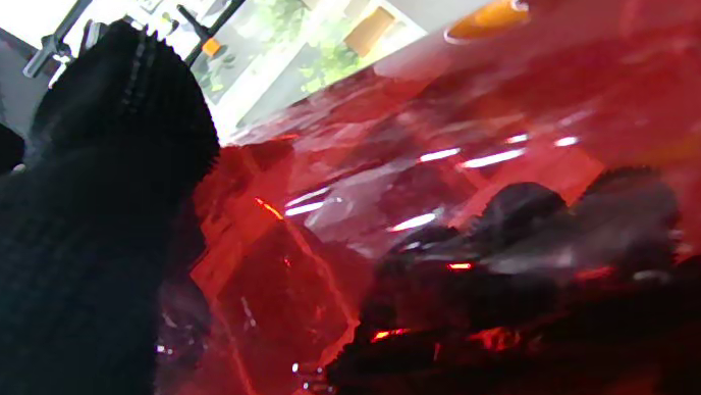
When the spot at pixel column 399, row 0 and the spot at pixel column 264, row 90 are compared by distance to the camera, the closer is the spot at pixel column 399, row 0.
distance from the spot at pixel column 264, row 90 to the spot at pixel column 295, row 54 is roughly 7.9 cm
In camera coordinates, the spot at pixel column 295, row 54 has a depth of 95.1 cm.
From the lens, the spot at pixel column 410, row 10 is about 72.3 cm away.
